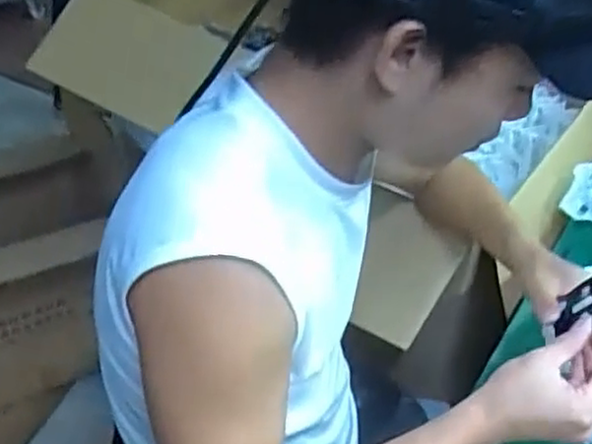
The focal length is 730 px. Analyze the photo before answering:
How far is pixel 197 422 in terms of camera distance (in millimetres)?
509

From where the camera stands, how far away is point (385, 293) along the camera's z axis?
2.771ft

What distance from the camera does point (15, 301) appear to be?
4.625 ft

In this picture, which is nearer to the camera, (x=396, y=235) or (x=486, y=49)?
(x=486, y=49)

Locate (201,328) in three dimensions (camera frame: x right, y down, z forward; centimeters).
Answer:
(-6.3, 7.1, 48.4)

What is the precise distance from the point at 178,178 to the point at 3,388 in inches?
49.05

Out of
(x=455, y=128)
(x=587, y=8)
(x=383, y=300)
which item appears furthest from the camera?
(x=383, y=300)

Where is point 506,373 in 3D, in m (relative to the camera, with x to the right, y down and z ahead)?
(0.165, 0.119, 0.561)

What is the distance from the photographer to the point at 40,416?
169.6cm

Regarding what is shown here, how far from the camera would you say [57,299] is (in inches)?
59.38

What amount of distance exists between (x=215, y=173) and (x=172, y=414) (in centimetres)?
17.3

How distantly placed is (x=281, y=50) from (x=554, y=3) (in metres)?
0.200

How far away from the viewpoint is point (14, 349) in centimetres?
152.7

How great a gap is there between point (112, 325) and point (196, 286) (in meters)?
0.117

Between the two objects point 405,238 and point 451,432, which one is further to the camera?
point 405,238

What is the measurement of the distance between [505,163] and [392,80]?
0.695 metres

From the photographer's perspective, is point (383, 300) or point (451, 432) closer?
point (451, 432)

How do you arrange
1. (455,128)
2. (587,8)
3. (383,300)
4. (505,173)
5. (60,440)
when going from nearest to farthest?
(587,8), (455,128), (383,300), (505,173), (60,440)

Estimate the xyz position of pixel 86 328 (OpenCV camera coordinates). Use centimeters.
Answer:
(-46.8, 23.8, 163.7)

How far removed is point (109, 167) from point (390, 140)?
1.266 metres

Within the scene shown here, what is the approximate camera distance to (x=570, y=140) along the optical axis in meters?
1.020

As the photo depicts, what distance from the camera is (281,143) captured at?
0.524 meters

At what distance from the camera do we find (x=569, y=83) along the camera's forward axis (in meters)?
0.452
